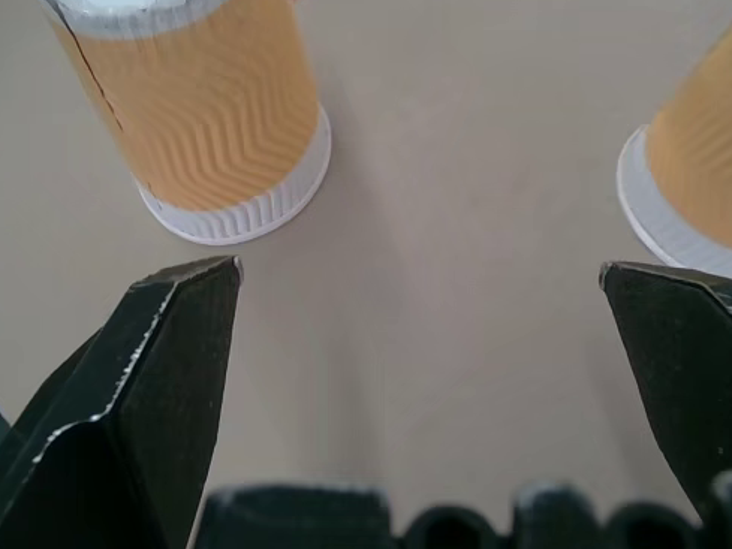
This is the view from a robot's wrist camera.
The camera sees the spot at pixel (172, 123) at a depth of 0.15 m.
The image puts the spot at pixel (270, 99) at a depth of 0.16 m.
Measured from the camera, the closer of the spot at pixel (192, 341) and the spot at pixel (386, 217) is the spot at pixel (192, 341).
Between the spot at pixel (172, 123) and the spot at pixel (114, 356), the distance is 0.10 m.
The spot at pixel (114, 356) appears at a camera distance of 0.06 m.
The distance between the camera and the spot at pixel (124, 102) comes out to 0.14 m.
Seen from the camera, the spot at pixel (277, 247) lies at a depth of 0.19 m.
